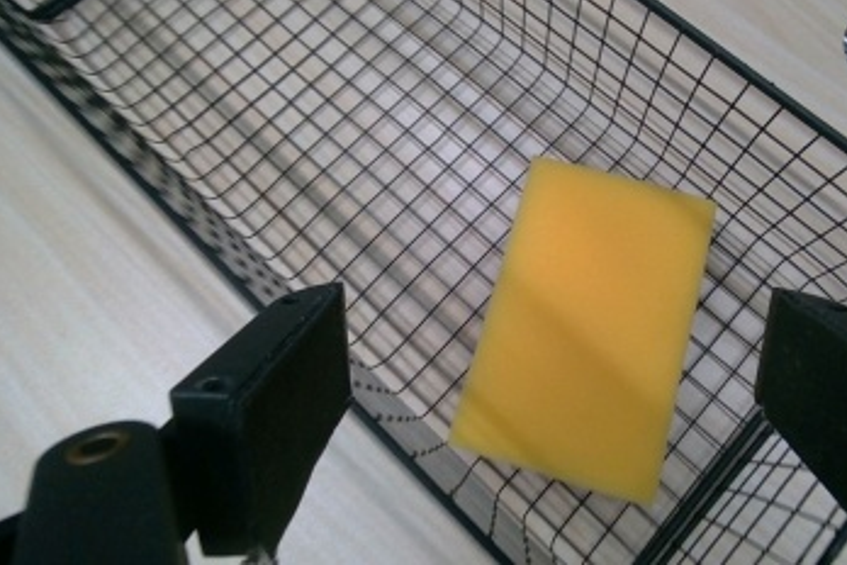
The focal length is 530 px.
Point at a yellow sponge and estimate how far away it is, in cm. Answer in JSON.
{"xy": [563, 412], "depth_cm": 16.9}
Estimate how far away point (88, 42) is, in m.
0.252
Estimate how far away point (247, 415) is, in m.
0.062
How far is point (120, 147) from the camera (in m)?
0.157
